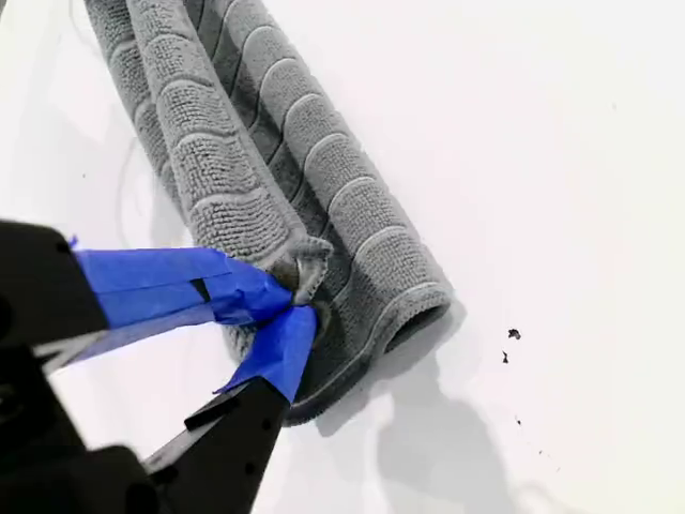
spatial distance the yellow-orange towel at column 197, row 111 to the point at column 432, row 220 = not in view
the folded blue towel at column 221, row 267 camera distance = not in the image
the point at column 365, row 152 camera range = 19.5 centimetres
